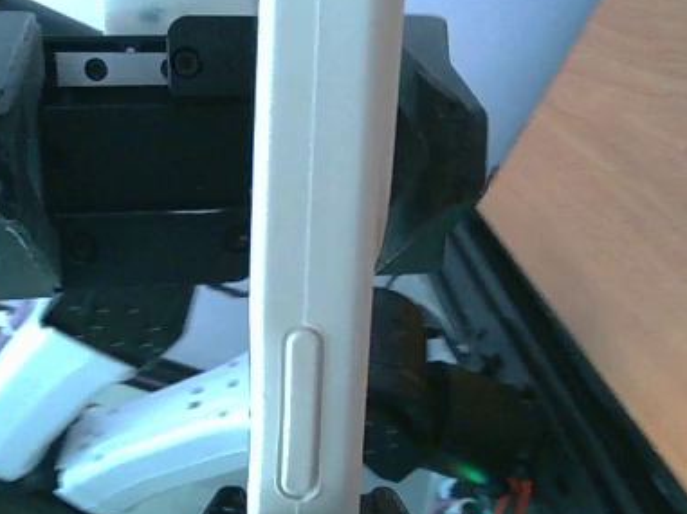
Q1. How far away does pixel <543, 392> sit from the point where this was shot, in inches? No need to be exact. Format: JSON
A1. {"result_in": 16}

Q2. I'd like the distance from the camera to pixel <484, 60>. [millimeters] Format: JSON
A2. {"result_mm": 630}

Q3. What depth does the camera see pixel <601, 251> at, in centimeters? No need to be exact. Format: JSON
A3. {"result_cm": 43}

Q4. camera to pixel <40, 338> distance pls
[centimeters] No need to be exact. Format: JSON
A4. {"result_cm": 34}

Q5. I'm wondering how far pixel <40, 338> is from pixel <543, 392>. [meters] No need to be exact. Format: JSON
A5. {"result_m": 0.28}

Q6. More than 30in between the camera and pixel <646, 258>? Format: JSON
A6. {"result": false}

